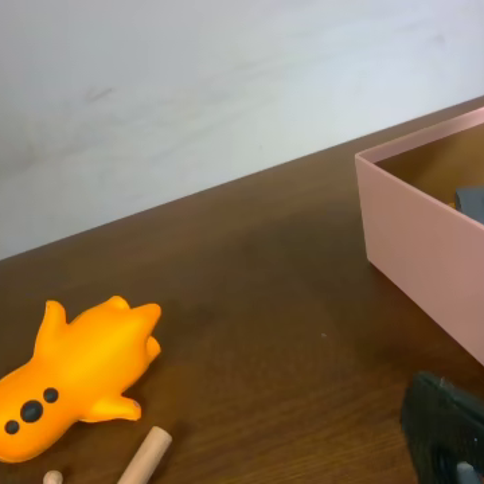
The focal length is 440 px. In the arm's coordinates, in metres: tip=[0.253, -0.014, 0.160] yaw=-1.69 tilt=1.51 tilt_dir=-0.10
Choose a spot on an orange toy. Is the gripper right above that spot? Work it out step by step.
Orange toy: pixel (94, 354)
Going straight down, the gripper lands: below the image
Offset right in the image ≈ -0.112 m
Offset up in the image ≈ 0.164 m
Image right, in the arm's axes = (cos(yaw), sin(yaw)) = (cos(-1.69), sin(-1.69)) = (-0.119, -0.993)
Image up, in the arm's axes = (-sin(yaw), cos(yaw)) = (0.993, -0.119)
Move = offset right · image right + offset up · image up = -0.112 · (-0.119, -0.993) + 0.164 · (0.993, -0.119) = (0.176, 0.092) m
Target = tip + move = (0.253, -0.014) + (0.176, 0.092) = (0.429, 0.078) m
Length of the move = √(0.176² + 0.092²) = 0.199 m
Lined up (within 0.02 m)? 0.199 ≥ 0.02, so no
